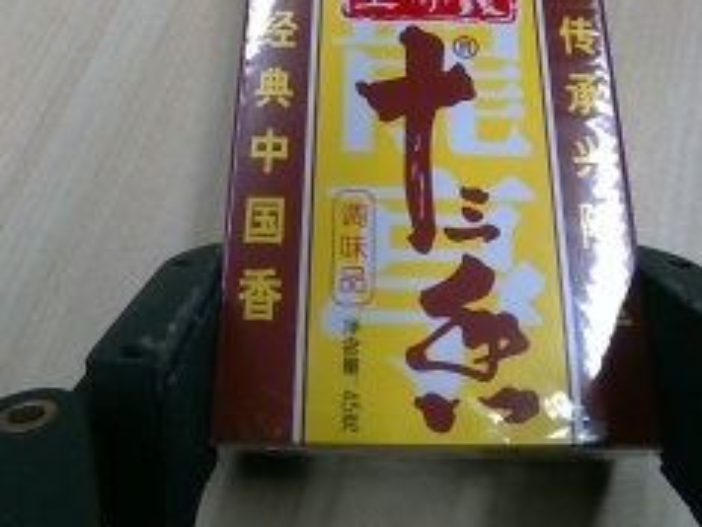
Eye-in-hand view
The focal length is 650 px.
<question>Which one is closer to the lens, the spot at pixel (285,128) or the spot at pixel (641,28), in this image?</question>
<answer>the spot at pixel (285,128)</answer>
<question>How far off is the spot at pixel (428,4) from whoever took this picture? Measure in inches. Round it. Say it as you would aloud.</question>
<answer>four inches</answer>
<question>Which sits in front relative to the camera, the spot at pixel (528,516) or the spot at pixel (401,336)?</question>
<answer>the spot at pixel (401,336)</answer>
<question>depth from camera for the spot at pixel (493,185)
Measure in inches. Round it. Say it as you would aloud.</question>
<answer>three inches</answer>
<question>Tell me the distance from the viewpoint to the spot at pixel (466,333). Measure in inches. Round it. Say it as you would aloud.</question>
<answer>three inches</answer>
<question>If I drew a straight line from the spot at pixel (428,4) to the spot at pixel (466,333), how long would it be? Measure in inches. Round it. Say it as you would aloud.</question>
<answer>two inches</answer>
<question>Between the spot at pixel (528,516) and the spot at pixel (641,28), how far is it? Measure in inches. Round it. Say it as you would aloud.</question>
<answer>four inches</answer>
